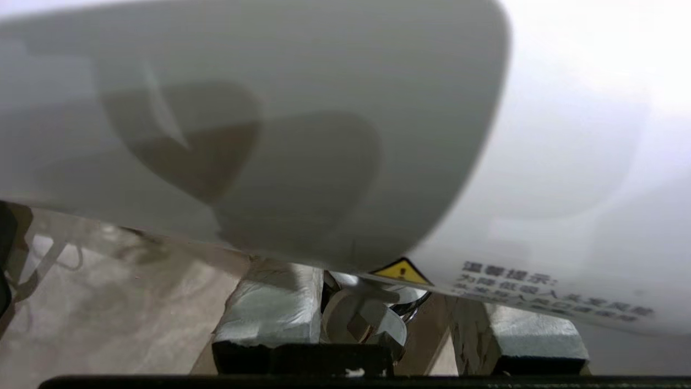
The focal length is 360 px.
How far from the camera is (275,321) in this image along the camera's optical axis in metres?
0.079

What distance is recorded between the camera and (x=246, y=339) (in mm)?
76

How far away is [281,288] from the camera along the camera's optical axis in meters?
0.086

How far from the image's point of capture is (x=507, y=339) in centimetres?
7.5

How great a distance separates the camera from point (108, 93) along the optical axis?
0.053 m

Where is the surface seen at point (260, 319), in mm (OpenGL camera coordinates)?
(-19, -28, -79)

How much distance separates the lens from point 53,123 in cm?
5.7

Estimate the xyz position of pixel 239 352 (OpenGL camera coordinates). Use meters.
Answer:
(-0.023, -0.034, -0.075)

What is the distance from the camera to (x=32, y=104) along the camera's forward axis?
0.056m

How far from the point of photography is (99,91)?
54 millimetres

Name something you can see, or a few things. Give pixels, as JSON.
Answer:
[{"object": "small yellow warning triangle", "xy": [402, 271]}]
